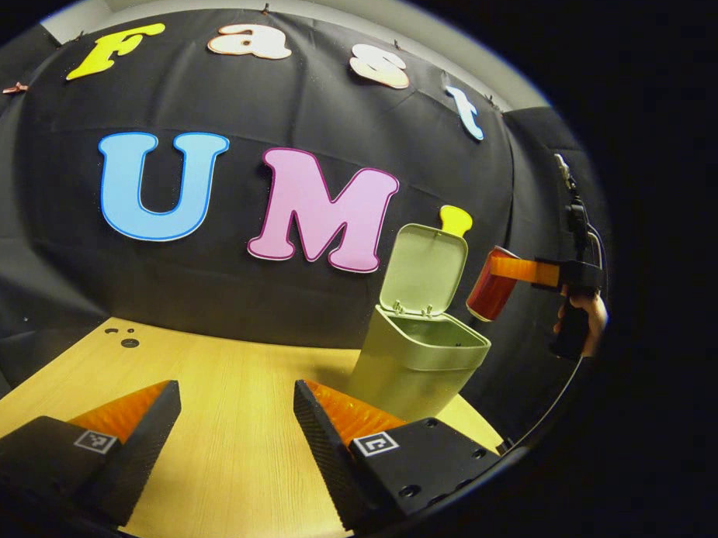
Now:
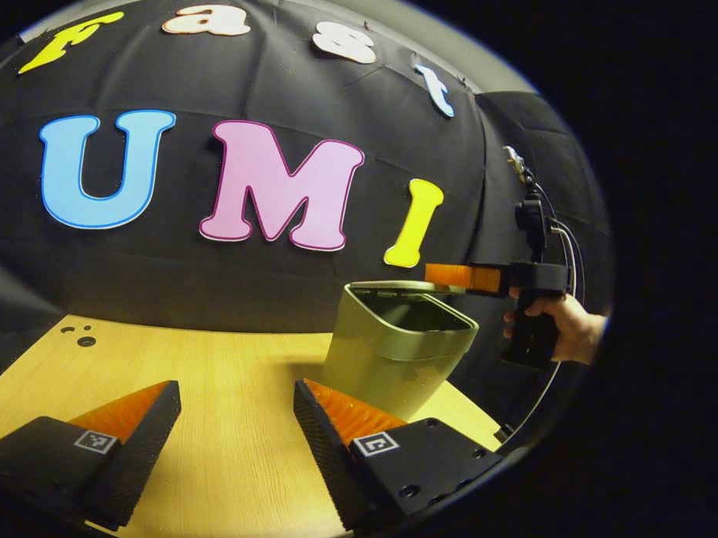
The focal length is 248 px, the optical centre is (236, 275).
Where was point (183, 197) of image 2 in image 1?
[231, 215]
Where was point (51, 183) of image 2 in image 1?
[110, 194]
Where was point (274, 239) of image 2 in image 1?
[314, 260]
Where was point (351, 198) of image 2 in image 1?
[386, 223]
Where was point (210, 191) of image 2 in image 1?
[258, 213]
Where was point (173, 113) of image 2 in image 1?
[226, 137]
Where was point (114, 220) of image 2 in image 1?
[169, 234]
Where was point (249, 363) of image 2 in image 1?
[281, 373]
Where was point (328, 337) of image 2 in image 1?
[357, 353]
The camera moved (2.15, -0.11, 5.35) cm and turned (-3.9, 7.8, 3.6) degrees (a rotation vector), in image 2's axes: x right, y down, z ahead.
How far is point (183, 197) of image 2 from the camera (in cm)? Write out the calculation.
Match in image 1: (231, 215)
Lens distortion: too large to triangulate
Depth ≈ 48.6 cm
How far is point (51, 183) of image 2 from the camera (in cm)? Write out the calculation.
Match in image 1: (110, 194)
Lens distortion: too large to triangulate
Depth ≈ 41.9 cm
